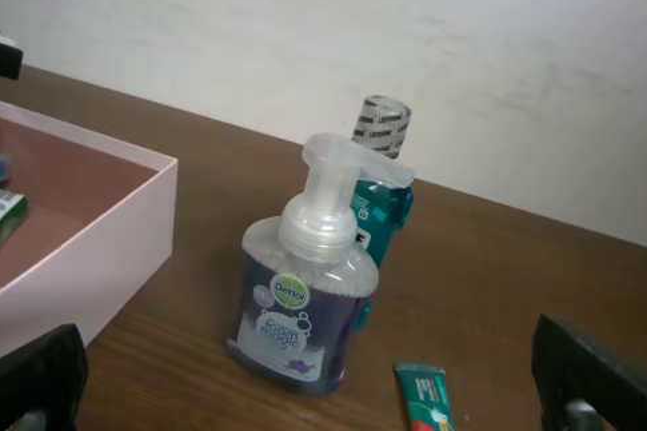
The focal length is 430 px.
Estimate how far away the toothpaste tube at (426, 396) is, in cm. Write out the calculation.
Physical span ≈ 2.9 cm
Edge pixels: (406, 399), (448, 393)
Span in pixels = √((448 - 406)² + (399 - 393)²) = 42 px
Distance = focal length × physical span / span in pixels = 430 × 2.9 / 42 = 29.7 cm
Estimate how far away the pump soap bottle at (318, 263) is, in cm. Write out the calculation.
Physical span ≈ 8.1 cm
Edge pixels: (243, 236), (376, 285)
Span in pixels = √((376 - 243)² + (285 - 236)²) = 142 px
Distance = focal length × physical span / span in pixels = 430 × 8.1 / 142 = 24.5 cm
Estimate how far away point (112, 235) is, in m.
0.263
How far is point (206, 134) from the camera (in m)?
0.609
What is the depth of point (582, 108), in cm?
54.2
